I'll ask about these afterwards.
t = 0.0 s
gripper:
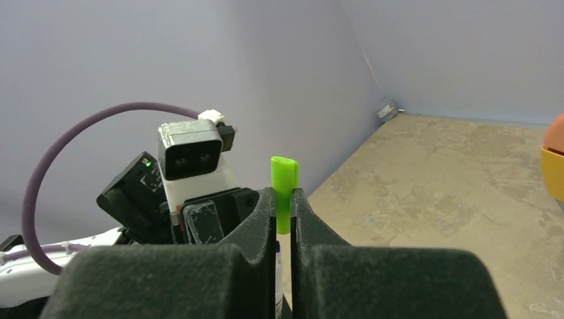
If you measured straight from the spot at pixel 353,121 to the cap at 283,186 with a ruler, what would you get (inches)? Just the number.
31.0
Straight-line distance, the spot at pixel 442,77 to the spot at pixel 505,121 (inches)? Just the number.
6.5
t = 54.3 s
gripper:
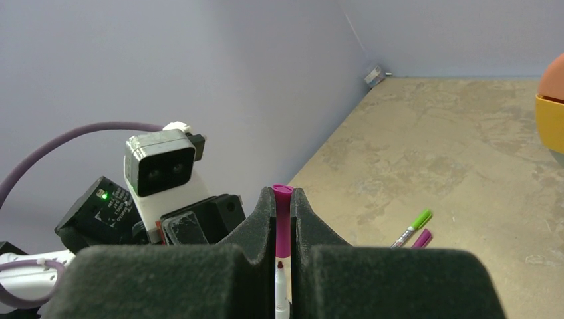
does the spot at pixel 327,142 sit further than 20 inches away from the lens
Yes.
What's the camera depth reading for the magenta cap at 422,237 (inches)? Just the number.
18.2
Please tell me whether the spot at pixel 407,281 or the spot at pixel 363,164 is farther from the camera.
spot at pixel 363,164
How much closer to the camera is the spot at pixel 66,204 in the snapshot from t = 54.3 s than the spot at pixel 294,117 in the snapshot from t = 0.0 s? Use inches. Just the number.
7.8
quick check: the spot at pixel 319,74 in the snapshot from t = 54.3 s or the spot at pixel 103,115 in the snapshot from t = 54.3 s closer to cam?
spot at pixel 103,115 in the snapshot from t = 54.3 s
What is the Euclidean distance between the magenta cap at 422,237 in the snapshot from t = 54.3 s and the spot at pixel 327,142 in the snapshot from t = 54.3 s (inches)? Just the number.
16.1
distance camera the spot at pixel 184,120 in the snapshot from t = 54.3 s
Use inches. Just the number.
26.3
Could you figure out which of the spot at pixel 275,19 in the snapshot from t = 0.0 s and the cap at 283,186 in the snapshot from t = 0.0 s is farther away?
spot at pixel 275,19 in the snapshot from t = 0.0 s
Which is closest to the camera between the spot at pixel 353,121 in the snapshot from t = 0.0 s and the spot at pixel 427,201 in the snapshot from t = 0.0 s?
spot at pixel 427,201 in the snapshot from t = 0.0 s
